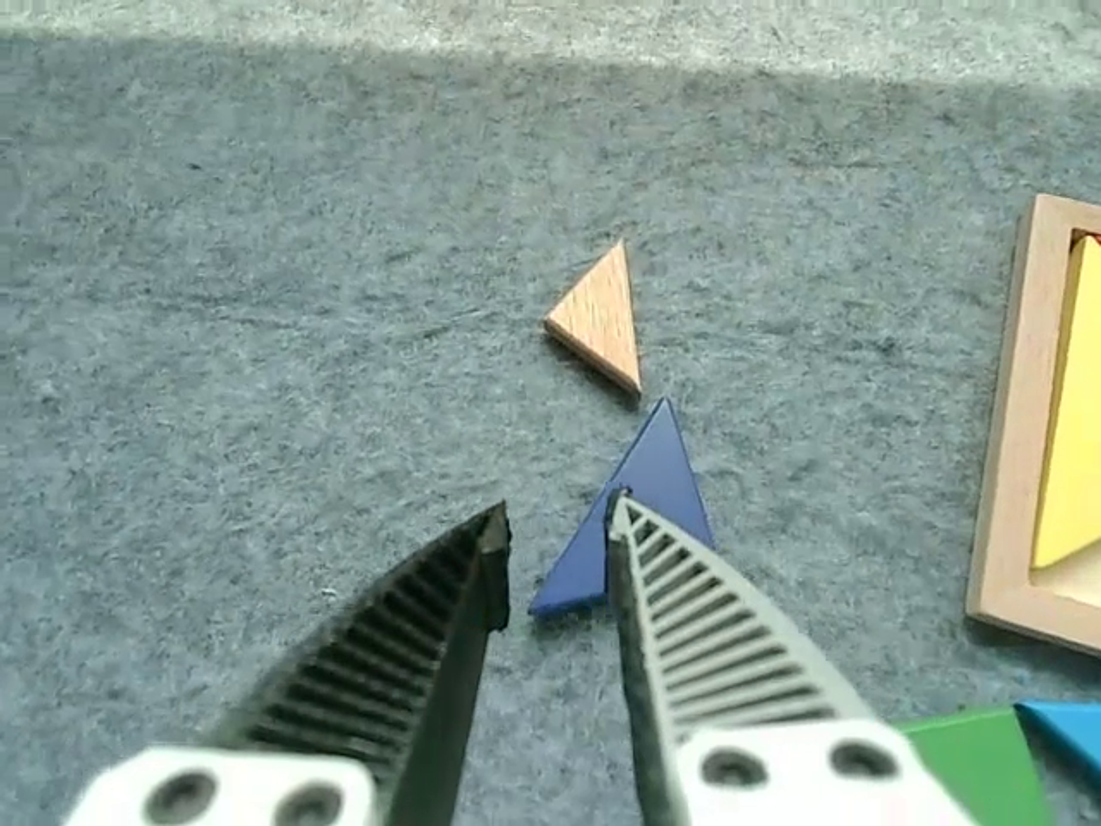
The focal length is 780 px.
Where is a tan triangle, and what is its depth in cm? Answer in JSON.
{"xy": [590, 319], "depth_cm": 20.9}
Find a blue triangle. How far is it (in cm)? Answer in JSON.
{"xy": [656, 468], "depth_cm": 19.5}
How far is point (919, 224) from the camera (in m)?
0.223
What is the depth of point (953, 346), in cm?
20.9
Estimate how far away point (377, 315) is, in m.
0.225
